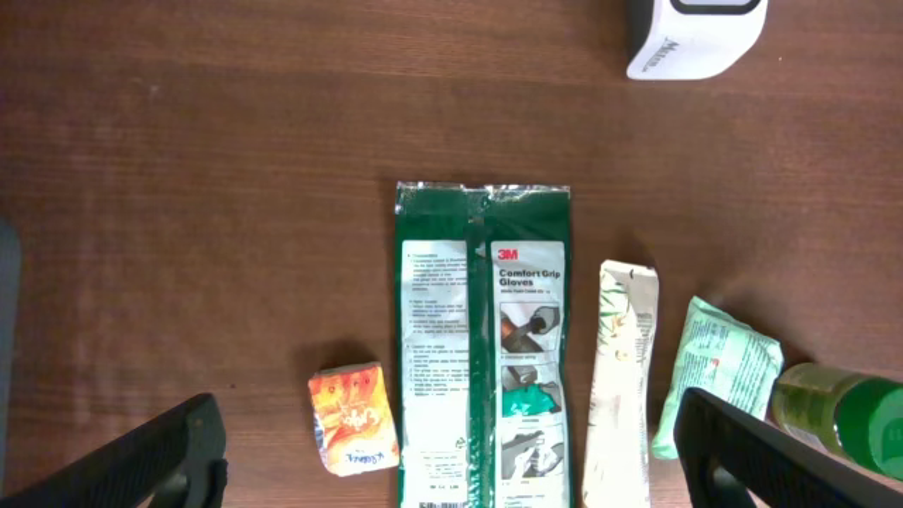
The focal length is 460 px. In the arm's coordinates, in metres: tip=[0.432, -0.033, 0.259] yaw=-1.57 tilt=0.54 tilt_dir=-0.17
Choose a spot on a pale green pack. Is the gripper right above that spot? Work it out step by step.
Pale green pack: pixel (728, 361)
Spot straight below the gripper: (415, 325)
Gap right in the image ≈ 0.242 m
Gap up in the image ≈ -0.026 m
Image right, in the arm's axes = (cos(yaw), sin(yaw)) = (cos(-1.57), sin(-1.57)) = (0.001, -1.000)
Image up, in the arm's axes = (-sin(yaw), cos(yaw)) = (1.000, 0.001)
Move = gap right × image right + gap up × image up = 0.242 × (0.001, -1.000) + (-0.026) × (1.000, 0.001) = (-0.026, -0.242) m
Goal = tip + move = (0.432, -0.033) + (-0.026, -0.242) = (0.406, -0.275) m
Distance to move = √((-0.026)² + (-0.242)²) = 0.243 m
Lined up (within 0.02 m)? 0.243 ≥ 0.02, so no
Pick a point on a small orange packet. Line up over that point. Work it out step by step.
Small orange packet: pixel (353, 411)
Spot straight below the gripper: (415, 325)
Gap right in the image ≈ -0.043 m
Gap up in the image ≈ -0.060 m
Image right, in the arm's axes = (cos(yaw), sin(yaw)) = (cos(-1.57), sin(-1.57)) = (0.001, -1.000)
Image up, in the arm's axes = (-sin(yaw), cos(yaw)) = (1.000, 0.001)
Move = gap right × image right + gap up × image up = -0.043 × (0.001, -1.000) + (-0.060) × (1.000, 0.001) = (-0.060, 0.043) m
Goal = tip + move = (0.432, -0.033) + (-0.060, 0.043) = (0.372, 0.010) m
Distance to move = √((-0.060)² + 0.043²) = 0.074 m
Already lined up (within 0.02 m)? 0.074 ≥ 0.02, so no
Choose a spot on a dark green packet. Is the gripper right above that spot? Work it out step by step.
Dark green packet: pixel (481, 237)
Spot straight below the gripper: (415, 325)
Gap right in the image ≈ 0.051 m
Gap up in the image ≈ 0.069 m
Image right, in the arm's axes = (cos(yaw), sin(yaw)) = (cos(-1.57), sin(-1.57)) = (0.001, -1.000)
Image up, in the arm's axes = (-sin(yaw), cos(yaw)) = (1.000, 0.001)
Move = gap right × image right + gap up × image up = 0.051 × (0.001, -1.000) + 0.069 × (1.000, 0.001) = (0.069, -0.051) m
Goal = tip + move = (0.432, -0.033) + (0.069, -0.051) = (0.501, -0.084) m
Distance to move = √(0.069² + (-0.051)²) = 0.086 m
Lined up (within 0.02 m)? 0.086 ≥ 0.02, so no
